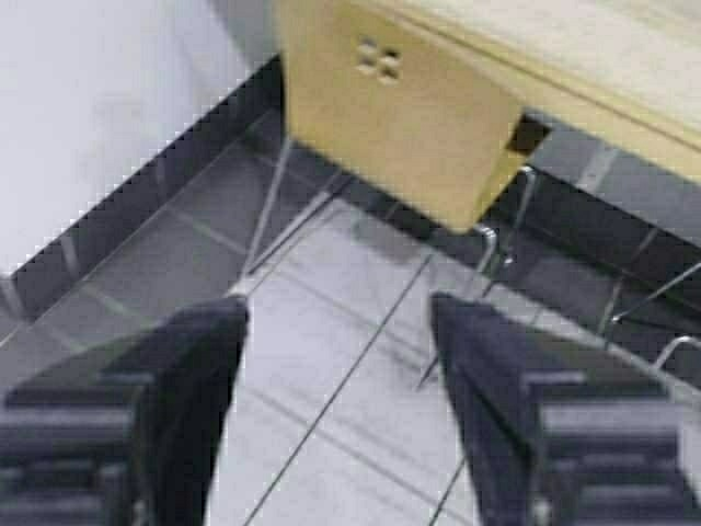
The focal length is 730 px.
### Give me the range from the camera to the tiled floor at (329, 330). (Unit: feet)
5

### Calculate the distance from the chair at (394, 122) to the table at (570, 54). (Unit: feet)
1

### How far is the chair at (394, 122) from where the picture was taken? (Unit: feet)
4

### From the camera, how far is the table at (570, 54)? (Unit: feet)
4

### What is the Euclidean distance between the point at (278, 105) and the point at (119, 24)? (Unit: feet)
2

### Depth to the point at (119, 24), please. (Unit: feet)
4

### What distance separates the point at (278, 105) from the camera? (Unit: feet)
6

